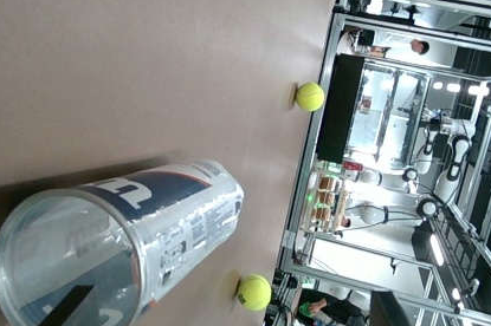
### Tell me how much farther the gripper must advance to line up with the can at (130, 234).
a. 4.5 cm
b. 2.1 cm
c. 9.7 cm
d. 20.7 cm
a. 4.5 cm

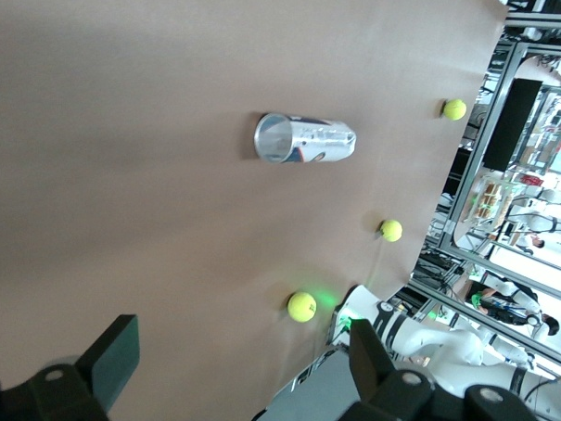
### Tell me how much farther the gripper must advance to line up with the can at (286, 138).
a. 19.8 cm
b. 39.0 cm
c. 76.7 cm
b. 39.0 cm

